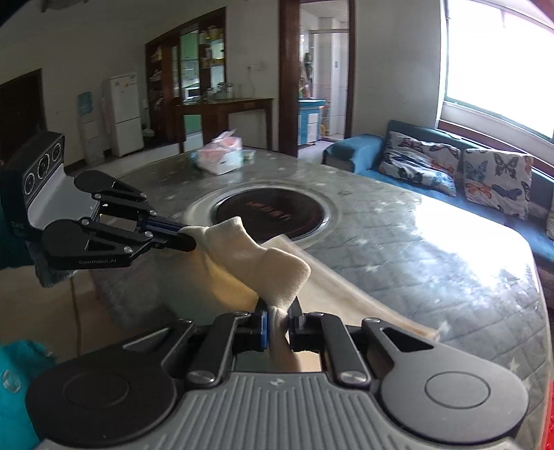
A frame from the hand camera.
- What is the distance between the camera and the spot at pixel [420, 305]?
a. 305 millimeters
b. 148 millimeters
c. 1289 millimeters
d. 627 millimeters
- a.
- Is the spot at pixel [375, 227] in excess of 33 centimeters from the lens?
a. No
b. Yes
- b.
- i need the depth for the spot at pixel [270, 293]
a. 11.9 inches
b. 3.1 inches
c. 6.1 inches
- c.
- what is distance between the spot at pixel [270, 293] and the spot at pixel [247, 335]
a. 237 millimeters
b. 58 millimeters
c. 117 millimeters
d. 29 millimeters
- b.
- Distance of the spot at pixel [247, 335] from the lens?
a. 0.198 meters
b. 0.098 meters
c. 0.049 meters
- b.
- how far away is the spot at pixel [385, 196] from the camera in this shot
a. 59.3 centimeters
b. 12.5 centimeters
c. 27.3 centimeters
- a.
